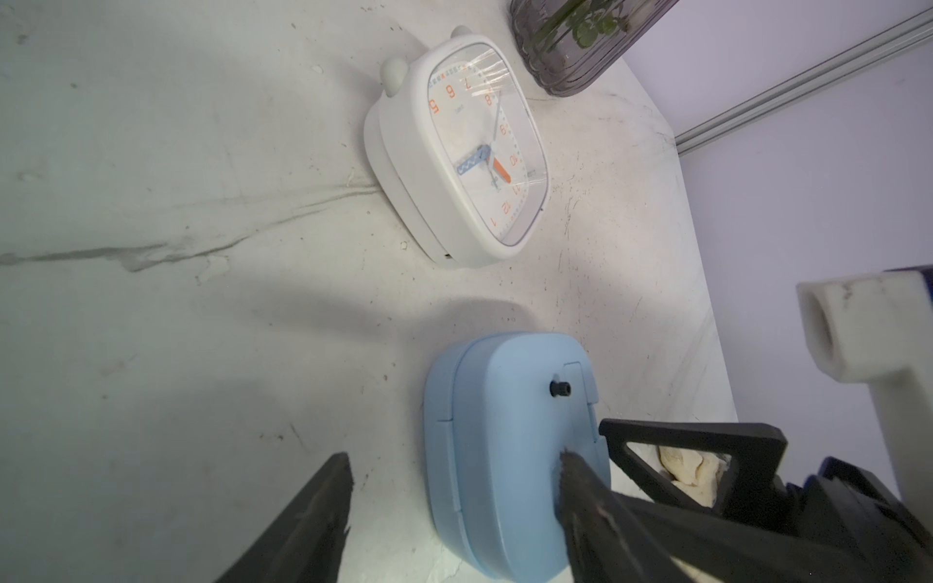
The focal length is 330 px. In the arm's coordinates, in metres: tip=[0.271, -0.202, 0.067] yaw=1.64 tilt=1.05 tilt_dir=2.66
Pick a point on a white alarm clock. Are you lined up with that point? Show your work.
White alarm clock: at (439, 150)
Going straight down, the gripper lands at: (376, 459)
Error right in the picture ≈ -0.012 m (measured in the arm's xy plane; from this camera angle, the point appears right of the landing spot)
Error up in the picture ≈ 0.102 m
Picture right, in the arm's axes = (cos(yaw), sin(yaw)) = (cos(1.64), sin(1.64)) = (-0.069, 0.998)
Picture up, in the arm's axes = (-sin(yaw), cos(yaw)) = (-0.998, -0.069)
Move = error right × picture right + error up × picture up = -0.012 × (-0.069, 0.998) + 0.102 × (-0.998, -0.069) = (-0.101, -0.019) m
New position = tip + move = (0.271, -0.202) + (-0.101, -0.019) = (0.170, -0.221) m
Distance to move = √((-0.101)² + (-0.019)²) = 0.103 m
Lined up (within 0.02 m)? 0.103 ≥ 0.02, so no
